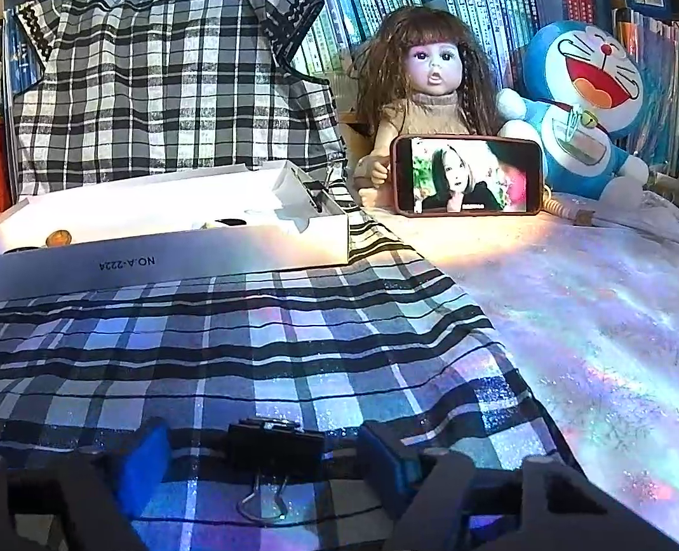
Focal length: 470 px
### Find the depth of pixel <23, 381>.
18.2 cm.

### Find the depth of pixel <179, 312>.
25.4 cm.

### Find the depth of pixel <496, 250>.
36.1 cm.

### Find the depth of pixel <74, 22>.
48.1 cm.

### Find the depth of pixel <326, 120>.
51.5 cm.

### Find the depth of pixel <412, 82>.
48.2 cm.

